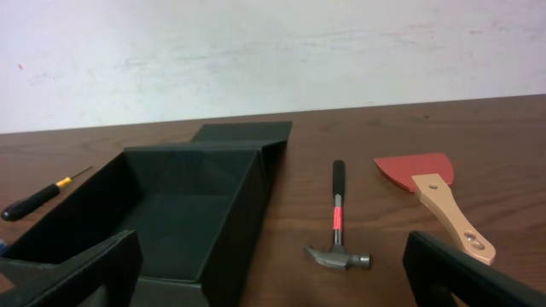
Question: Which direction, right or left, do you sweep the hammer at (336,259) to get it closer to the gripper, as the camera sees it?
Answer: left

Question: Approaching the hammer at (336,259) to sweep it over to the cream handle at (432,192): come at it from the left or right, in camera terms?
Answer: left

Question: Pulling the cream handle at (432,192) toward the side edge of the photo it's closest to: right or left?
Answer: right

